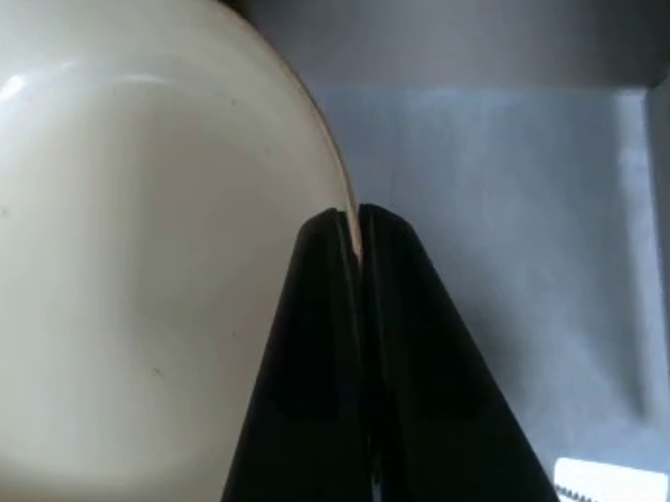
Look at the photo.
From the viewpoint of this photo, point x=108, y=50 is 16 cm away.
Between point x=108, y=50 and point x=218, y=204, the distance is 5 cm.
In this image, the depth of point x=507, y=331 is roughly 79 cm.
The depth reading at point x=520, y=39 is 64 cm.
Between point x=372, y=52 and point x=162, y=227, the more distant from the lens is point x=372, y=52.
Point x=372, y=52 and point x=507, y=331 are 37 cm apart.
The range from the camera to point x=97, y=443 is 17 cm.
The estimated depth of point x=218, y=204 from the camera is 16 cm.
